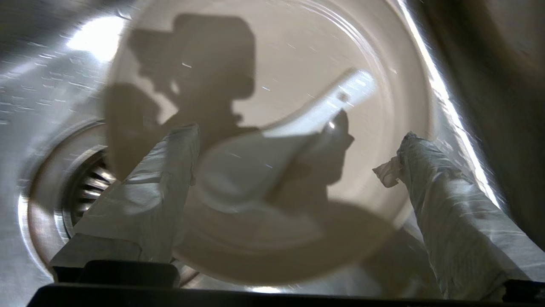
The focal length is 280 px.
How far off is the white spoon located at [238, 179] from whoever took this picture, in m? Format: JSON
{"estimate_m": 0.190}
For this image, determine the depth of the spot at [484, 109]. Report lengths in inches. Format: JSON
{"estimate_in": 8.5}
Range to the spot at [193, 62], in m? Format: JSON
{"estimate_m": 0.178}
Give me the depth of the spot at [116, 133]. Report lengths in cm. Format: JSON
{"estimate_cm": 16.2}
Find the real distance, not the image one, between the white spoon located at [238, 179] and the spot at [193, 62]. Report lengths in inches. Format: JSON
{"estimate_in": 3.3}
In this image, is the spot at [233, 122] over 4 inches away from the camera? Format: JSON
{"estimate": true}
